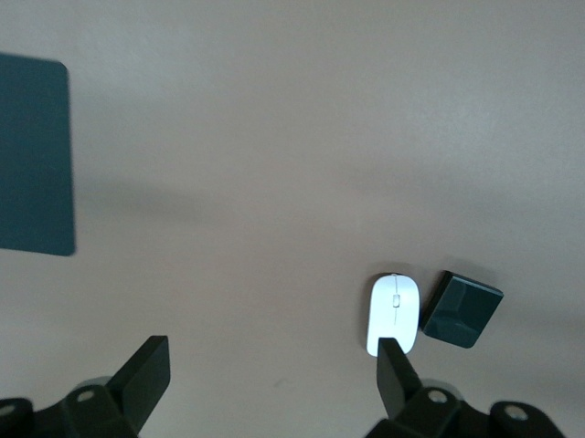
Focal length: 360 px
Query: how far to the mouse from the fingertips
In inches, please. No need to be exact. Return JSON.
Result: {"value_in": 11}
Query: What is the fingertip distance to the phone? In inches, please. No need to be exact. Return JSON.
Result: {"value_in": 13}
